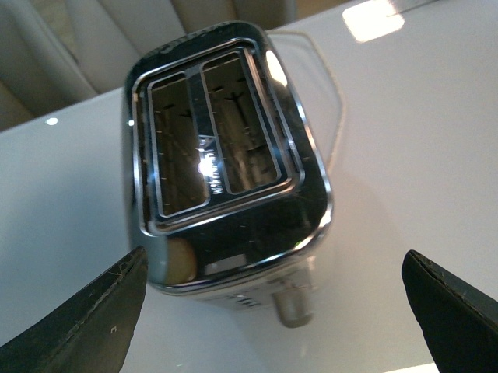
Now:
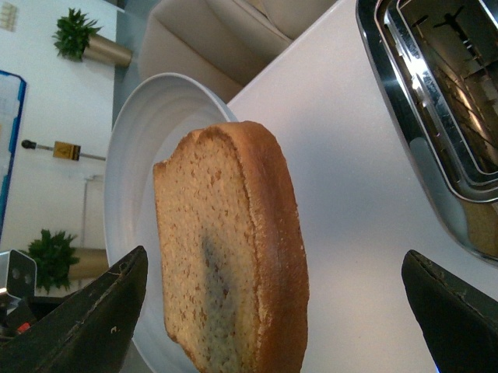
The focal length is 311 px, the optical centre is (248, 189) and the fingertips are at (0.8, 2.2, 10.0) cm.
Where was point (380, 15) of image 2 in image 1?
[139, 90]
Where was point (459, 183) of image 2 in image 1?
[149, 223]
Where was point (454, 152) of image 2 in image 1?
[152, 200]
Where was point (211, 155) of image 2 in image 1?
out of view
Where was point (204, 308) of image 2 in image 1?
out of view
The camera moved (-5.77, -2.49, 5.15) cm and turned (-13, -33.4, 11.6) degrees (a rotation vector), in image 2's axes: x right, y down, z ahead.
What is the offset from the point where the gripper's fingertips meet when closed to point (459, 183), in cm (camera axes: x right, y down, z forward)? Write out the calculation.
Same point in image 1: (149, 223)
Lens distortion: small
With the camera's turn undone = (149, 223) rotated by (13, 33.4, -11.6) degrees = (337, 151)
Parallax in x = 337 - 459 = -122 px
Pixels from centre = 337 - 248 = 89 px
Depth = (focal length * move right - pixels from centre * move ahead) / parallax = (311 * (-5.77) - 89 * 5.15) / (-122) = (-1794.47 - 458.35) / (-122) = -2252.82 / (-122) = 18.5 cm
Right of the camera = (x - centre x) * depth / focal length = (459 - 248) * 18.5 / 311 = 12.6 cm
Down from the camera = (y - centre y) * depth / focal length = (183 - 189) * 18.5 / 311 = -0.4 cm
From the fingertips = (right, down, depth) - fingertips = (12.6, -0.4, 18.5) - (0.8, 2.2, 10.0) = (11.8, -2.6, 8.5) cm
Between the fingers? no
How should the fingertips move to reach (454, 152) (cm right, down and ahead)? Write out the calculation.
Same point in image 1: (152, 200)
Lens distortion: small
With the camera's turn undone = (152, 200) rotated by (13, 33.4, -11.6) degrees = (335, 128)
Parallax in x = 335 - 454 = -119 px
Pixels from centre = 335 - 248 = 87 px
Depth = (focal length * move right - pixels from centre * move ahead) / parallax = (311 * (-5.77) - 87 * 5.15) / (-119) = (-1794.47 - 448.05) / (-119) = -2242.52 / (-119) = 18.8 cm
Right of the camera ≈ 12.6 cm
Down from the camera ≈ -2.3 cm
From the fingertips = (right, down, depth) - fingertips = (12.6, -2.3, 18.8) - (0.8, 2.2, 10.0) = (11.8, -4.5, 8.8) cm
Between the fingers? no
